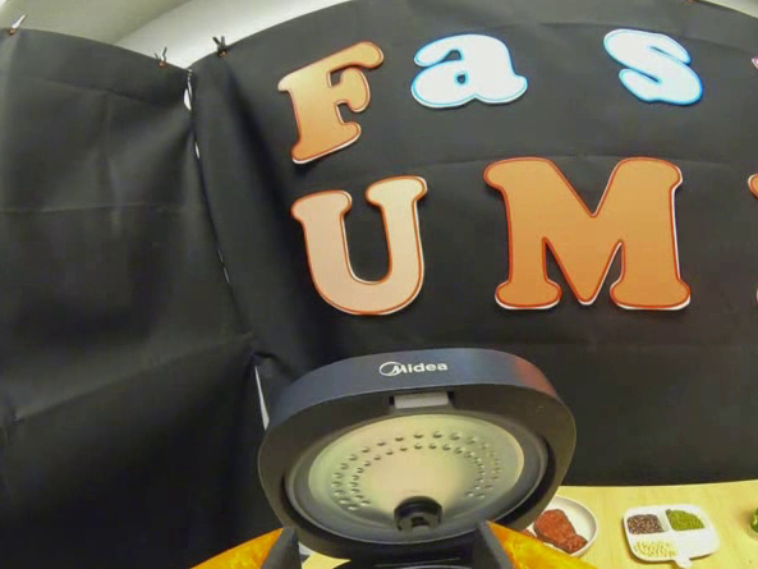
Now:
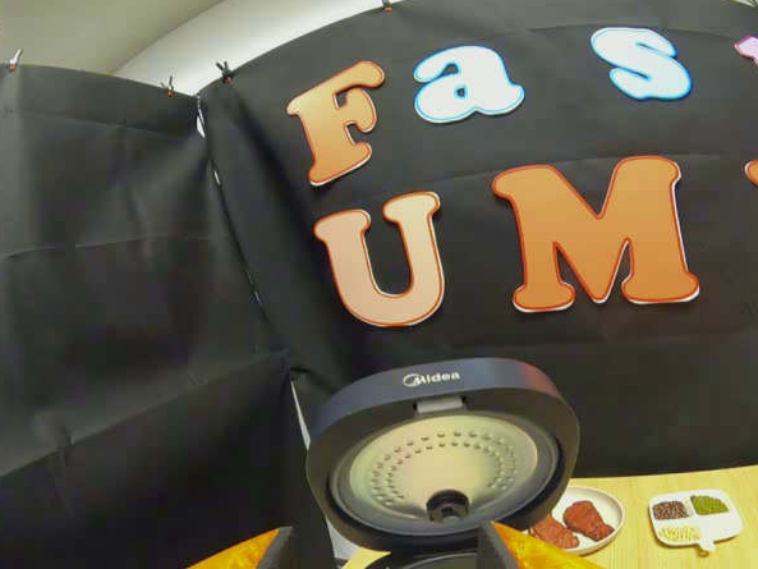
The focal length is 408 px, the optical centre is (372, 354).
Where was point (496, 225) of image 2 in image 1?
[485, 216]
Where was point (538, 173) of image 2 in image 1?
[534, 165]
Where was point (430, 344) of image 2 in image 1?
[402, 337]
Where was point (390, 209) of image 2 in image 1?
[374, 191]
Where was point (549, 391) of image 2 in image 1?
[545, 390]
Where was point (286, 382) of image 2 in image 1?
[250, 367]
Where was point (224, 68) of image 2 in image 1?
[220, 42]
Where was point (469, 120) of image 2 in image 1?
[467, 107]
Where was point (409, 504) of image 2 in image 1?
[375, 510]
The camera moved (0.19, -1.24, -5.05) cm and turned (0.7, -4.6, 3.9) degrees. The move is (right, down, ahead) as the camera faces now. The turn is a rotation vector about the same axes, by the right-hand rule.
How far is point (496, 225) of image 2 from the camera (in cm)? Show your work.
In image 1: (485, 216)
Lens distortion: too large to triangulate
Depth by eye ≈ 74.0 cm
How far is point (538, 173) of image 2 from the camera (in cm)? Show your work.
In image 1: (534, 165)
Lens distortion: too large to triangulate
Depth by eye ≈ 66.7 cm
